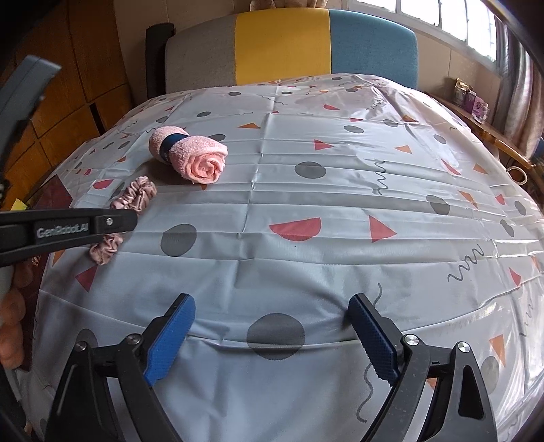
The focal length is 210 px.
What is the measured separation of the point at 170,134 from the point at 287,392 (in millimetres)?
247

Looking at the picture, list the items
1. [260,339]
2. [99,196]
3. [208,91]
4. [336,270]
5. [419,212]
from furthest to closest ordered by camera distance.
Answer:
[208,91] → [99,196] → [419,212] → [336,270] → [260,339]

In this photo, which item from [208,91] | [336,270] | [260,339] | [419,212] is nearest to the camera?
[260,339]

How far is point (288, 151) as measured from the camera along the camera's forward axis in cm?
22.0

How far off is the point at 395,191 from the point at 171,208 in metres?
0.207

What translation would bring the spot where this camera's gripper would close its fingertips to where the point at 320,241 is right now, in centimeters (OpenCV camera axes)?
(3.3, -3.4, 1.1)

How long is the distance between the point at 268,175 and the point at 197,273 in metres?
0.112

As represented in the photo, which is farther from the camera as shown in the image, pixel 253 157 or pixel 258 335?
pixel 253 157

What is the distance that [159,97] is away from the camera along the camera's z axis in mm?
589

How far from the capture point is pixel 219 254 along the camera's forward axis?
0.448ft

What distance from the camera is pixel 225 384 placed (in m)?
0.086

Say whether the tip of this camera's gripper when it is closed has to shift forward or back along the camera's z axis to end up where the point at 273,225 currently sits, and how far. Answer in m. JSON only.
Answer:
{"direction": "forward", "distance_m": 0.022}

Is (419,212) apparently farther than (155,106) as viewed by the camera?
No

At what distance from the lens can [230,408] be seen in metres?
0.077

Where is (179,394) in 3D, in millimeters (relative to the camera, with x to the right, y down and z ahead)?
(-48, 83, 80)

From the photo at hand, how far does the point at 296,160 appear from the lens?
20.6 centimetres

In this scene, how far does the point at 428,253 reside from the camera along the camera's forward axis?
0.127 m

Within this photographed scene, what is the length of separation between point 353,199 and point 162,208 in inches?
6.59

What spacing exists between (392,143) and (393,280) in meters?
0.215

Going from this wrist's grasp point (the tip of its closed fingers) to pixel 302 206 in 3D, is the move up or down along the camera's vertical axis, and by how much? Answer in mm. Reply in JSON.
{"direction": "up", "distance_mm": 61}

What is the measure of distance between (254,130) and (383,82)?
0.396 m

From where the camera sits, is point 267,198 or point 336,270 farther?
point 267,198

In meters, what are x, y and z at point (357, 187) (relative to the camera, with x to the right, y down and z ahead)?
(0.079, -0.045, 0.175)

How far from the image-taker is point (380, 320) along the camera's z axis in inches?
3.19

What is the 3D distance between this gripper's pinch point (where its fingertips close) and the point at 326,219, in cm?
6.9

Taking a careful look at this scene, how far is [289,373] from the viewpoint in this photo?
8.9cm

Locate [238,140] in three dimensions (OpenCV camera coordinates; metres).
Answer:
(-0.041, -0.123, 0.244)
